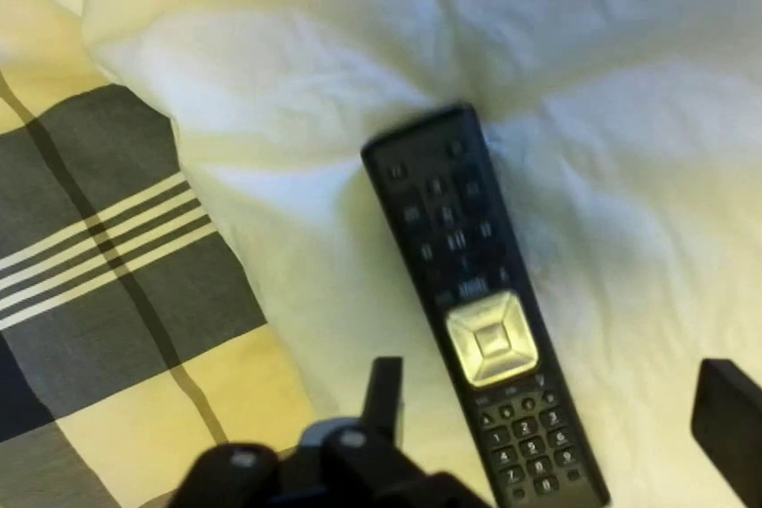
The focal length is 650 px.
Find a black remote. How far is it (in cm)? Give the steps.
Pixel: (430, 170)
Edge pixels: (436, 338), (536, 303)
Apparent size = sqrt((536 - 436)^2 + (338 - 303)^2) = 106 px
Real size: about 4.7 cm
Depth = focal length * real size / apparent size = 650 * 4.7 / 106 = 28.8 cm
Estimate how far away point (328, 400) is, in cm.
32.7
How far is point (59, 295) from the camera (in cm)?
38.3
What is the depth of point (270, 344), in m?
0.387
